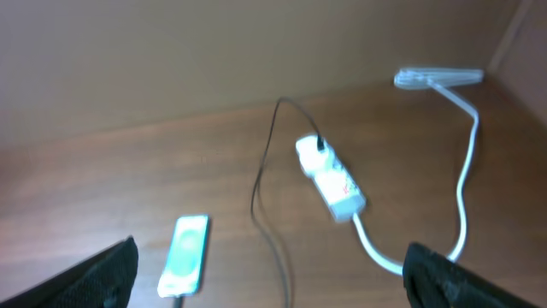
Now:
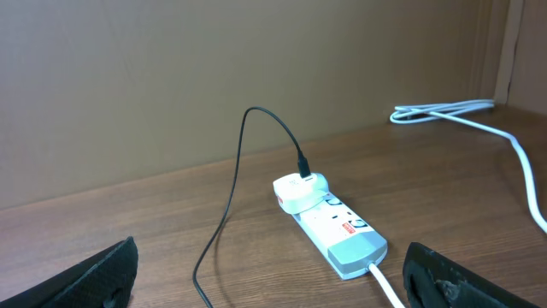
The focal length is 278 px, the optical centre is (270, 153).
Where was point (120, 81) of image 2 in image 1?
[166, 42]
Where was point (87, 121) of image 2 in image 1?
[138, 73]
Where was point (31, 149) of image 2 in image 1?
[93, 92]
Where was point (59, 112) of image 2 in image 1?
[114, 65]
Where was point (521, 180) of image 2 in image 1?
[465, 161]
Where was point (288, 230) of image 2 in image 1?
[305, 181]
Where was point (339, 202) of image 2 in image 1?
[341, 167]
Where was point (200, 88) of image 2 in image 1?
[235, 49]
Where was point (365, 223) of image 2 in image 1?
[355, 186]
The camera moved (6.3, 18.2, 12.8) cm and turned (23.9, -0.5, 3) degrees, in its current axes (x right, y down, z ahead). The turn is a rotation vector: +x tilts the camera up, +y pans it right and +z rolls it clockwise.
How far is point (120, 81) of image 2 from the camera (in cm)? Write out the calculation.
Same point in image 1: (166, 42)
Lens distortion: small
Corrected for the turn = (166, 42) rotated by (-23.9, 0.5, -3) degrees = (173, 168)
Parallax in y = 168 − 81 = 87 px
Pixels from centre = 168 − 153 = 15 px
Depth = (focal length × move down − pixels from centre × move ahead) ÷ parallax = (278 × 18.2 − 15 × 12.8) ÷ 87 = (5059.6 − 192) ÷ 87 = 4867.6 ÷ 87 = 55.9 cm
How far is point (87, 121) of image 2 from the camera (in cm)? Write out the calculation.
Same point in image 1: (138, 73)
Lens distortion: small
Corrected for the turn = (138, 73) rotated by (-23.9, 0.5, -3) degrees = (143, 198)
Parallax in y = 198 − 121 = 77 px
Pixels from centre = 198 − 153 = 45 px
Depth = (focal length × move down − pixels from centre × move ahead) ÷ parallax = (278 × 18.2 − 45 × 12.8) ÷ 77 = (5059.6 − 576) ÷ 77 = 4483.6 ÷ 77 = 58.2 cm
